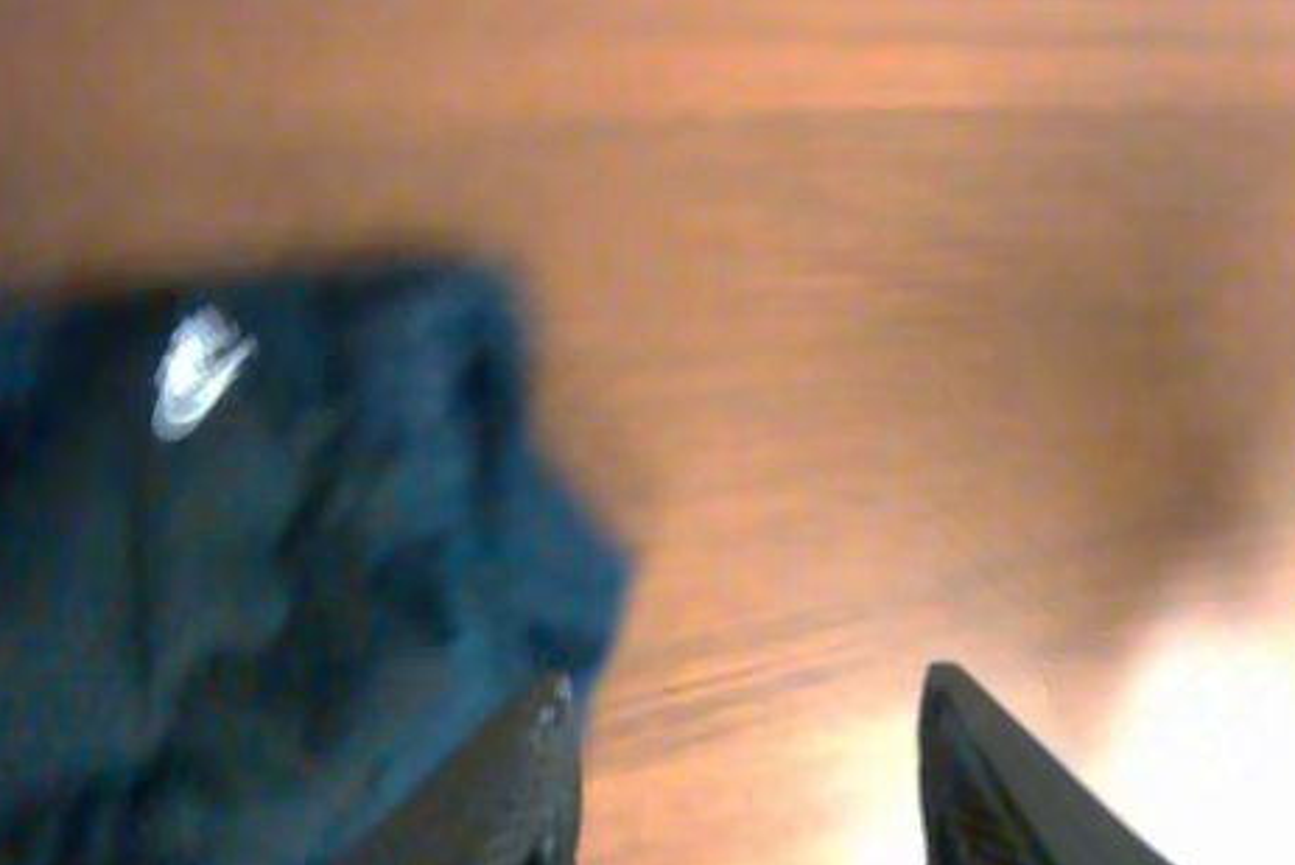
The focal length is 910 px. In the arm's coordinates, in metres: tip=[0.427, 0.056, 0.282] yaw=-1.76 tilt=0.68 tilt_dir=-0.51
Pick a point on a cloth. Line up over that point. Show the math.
Cloth: at (202, 628)
Going straight down, the gripper lands at: (576, 599)
Error right in the picture ≈ -0.120 m
Error up in the picture ≈ -0.009 m
Picture right, in the arm's axes = (cos(yaw), sin(yaw)) = (cos(-1.76), sin(-1.76)) = (-0.188, -0.982)
Picture up, in the arm's axes = (-sin(yaw), cos(yaw)) = (0.982, -0.188)
Move = error right × picture right + error up × picture up = -0.120 × (-0.188, -0.982) + (-0.009) × (0.982, -0.188) = (0.014, 0.120) m
New position = tip + move = (0.427, 0.056) + (0.014, 0.120) = (0.441, 0.176) m
Length of the move = √(0.014² + 0.120²) = 0.121 m
Lined up to begin with (within 0.02 m)? 0.121 ≥ 0.02, so no
